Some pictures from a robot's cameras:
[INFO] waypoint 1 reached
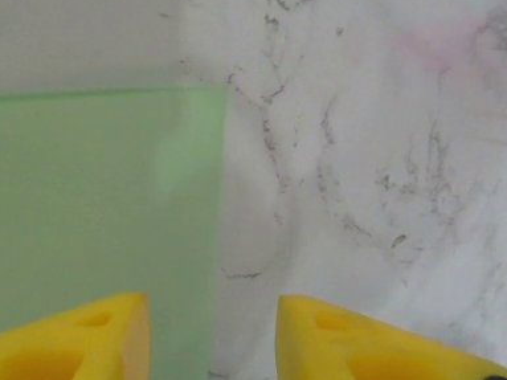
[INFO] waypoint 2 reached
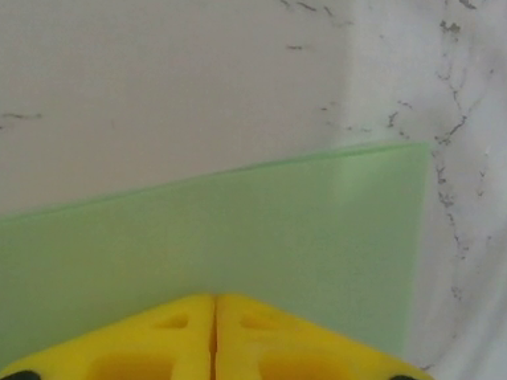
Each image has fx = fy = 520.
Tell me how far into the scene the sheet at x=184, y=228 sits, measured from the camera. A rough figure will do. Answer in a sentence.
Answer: From the viewpoint of this photo, the sheet at x=184, y=228 is 9 centimetres away.
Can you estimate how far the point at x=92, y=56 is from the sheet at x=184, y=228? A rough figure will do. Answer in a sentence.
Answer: distance from the sheet at x=184, y=228 to the point at x=92, y=56 is roughly 3 centimetres
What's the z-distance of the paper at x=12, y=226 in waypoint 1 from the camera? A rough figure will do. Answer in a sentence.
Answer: From the look of it, the paper at x=12, y=226 in waypoint 1 is 11 centimetres from the camera.
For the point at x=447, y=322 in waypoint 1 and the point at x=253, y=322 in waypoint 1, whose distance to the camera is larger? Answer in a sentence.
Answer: Given the point at x=447, y=322 in waypoint 1 and the point at x=253, y=322 in waypoint 1, the farther one from the lens is the point at x=447, y=322 in waypoint 1.
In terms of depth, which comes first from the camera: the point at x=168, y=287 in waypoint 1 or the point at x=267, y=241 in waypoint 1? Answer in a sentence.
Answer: Looking at the point at x=168, y=287 in waypoint 1 and the point at x=267, y=241 in waypoint 1, what sits nearer the lens is the point at x=168, y=287 in waypoint 1.
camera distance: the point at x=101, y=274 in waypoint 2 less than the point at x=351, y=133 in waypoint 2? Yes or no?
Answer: Yes.
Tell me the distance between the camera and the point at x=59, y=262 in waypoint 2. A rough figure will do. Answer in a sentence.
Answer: The point at x=59, y=262 in waypoint 2 sits 7 centimetres from the camera.
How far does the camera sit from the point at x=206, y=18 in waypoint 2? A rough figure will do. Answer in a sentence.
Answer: The picture puts the point at x=206, y=18 in waypoint 2 at a depth of 8 centimetres.
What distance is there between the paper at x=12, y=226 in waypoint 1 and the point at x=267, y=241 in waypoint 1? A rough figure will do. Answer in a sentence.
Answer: The direct distance between the paper at x=12, y=226 in waypoint 1 and the point at x=267, y=241 in waypoint 1 works out to 10 centimetres.
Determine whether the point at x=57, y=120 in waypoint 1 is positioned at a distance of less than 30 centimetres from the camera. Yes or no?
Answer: Yes.
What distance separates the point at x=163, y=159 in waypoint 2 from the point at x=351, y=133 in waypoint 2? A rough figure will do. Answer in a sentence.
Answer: The estimated distance from the point at x=351, y=133 in waypoint 2 to the point at x=163, y=159 in waypoint 2 is 4 centimetres.
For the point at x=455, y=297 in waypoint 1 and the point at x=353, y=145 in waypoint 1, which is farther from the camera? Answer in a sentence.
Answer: Looking at the point at x=455, y=297 in waypoint 1 and the point at x=353, y=145 in waypoint 1, the one further back is the point at x=455, y=297 in waypoint 1.
